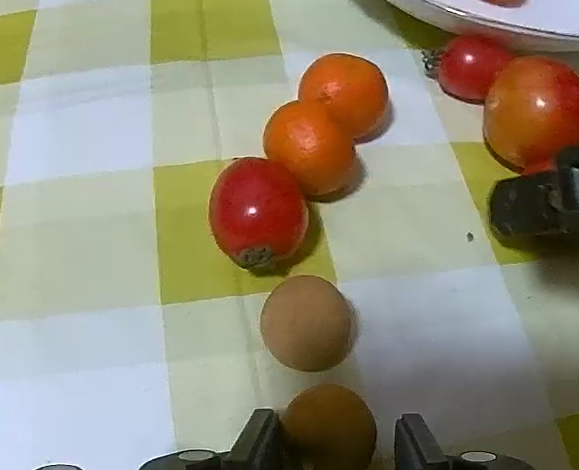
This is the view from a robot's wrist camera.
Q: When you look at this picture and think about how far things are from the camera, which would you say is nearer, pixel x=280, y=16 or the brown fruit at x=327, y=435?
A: The closer one is the brown fruit at x=327, y=435.
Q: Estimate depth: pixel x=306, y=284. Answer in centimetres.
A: Around 17.7 cm.
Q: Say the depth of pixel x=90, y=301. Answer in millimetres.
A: Looks like 190 mm.
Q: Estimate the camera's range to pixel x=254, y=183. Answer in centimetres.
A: 18.8 cm from the camera.
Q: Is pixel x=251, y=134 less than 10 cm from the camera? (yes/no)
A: no
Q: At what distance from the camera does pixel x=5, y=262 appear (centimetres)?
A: Approximately 19.7 cm.
